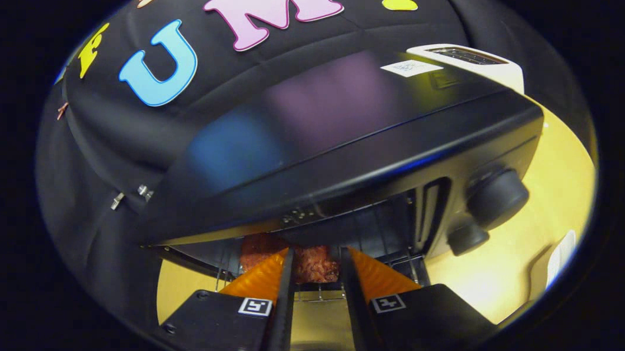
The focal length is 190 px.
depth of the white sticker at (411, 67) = 0.09 meters.
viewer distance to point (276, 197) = 0.07 meters.
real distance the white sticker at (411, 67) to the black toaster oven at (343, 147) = 0.09 meters.
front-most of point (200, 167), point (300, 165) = Point (300, 165).
